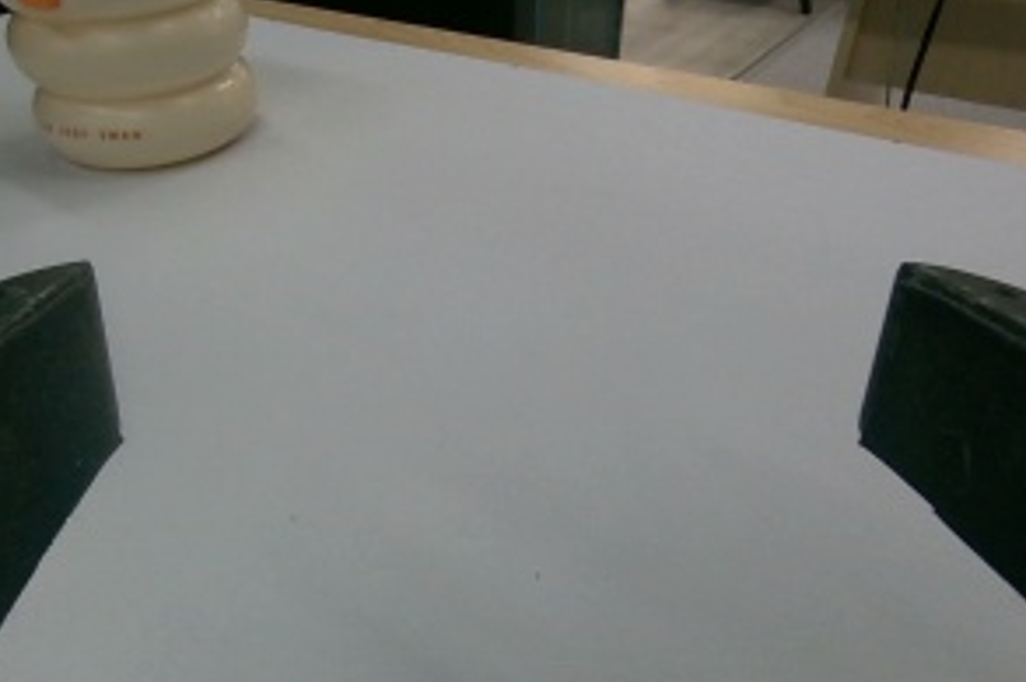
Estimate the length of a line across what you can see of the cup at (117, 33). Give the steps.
Actual size ~ 9.7 cm
Edges: (12, 53), (242, 11)
Apparent size = sqrt((242 - 12)**2 + (53 - 11)**2) = 234 px
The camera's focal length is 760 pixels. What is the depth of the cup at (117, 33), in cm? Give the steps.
Distance = focal length * actual size / apparent size = 760 * 9.7 / 234 = 31.5 cm
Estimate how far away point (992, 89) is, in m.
1.274
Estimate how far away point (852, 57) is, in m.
1.391
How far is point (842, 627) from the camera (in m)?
0.153
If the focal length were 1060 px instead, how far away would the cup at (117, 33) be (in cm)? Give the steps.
Distance = focal length * actual size / apparent size = 1060 * 9.7 / 234 = 43.9 cm
